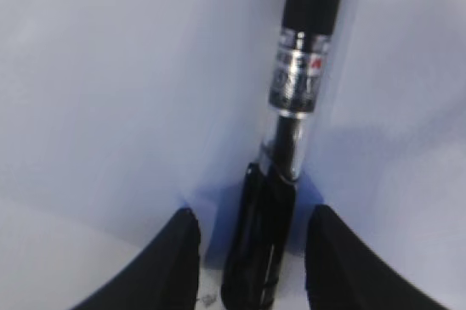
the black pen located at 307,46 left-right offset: 0.013 m to the right
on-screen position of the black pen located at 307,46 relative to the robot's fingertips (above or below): above
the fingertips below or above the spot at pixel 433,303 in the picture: above
